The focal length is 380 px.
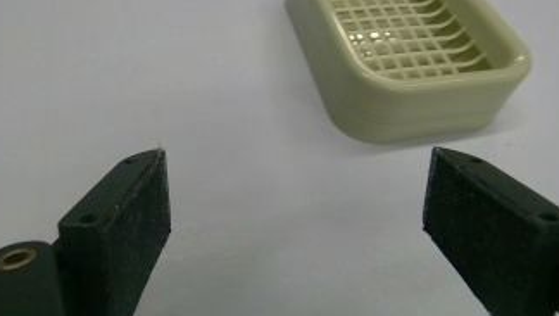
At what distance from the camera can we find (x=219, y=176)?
15.4 centimetres

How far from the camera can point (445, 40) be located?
19.2 centimetres

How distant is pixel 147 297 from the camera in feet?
0.41

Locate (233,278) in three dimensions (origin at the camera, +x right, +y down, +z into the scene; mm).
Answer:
(-16, 42, 132)

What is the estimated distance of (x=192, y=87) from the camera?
18.0cm

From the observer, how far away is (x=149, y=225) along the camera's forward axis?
0.08 meters

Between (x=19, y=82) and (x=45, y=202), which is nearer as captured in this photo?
(x=45, y=202)

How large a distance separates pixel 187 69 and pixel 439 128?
124 millimetres

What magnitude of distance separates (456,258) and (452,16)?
0.496 feet

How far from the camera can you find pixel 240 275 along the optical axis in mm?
133

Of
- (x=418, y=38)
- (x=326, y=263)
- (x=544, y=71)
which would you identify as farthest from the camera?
(x=544, y=71)

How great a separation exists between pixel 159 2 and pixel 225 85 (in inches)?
3.09

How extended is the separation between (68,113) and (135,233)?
11.6 centimetres

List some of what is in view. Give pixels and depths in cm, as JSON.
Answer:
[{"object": "soap dish", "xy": [401, 38], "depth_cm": 19.0}]

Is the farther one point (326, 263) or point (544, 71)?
point (544, 71)

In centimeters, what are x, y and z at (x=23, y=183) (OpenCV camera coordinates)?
(-10.2, 1.0, 14.3)

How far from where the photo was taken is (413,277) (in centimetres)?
13.9

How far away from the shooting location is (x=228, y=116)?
0.17 meters
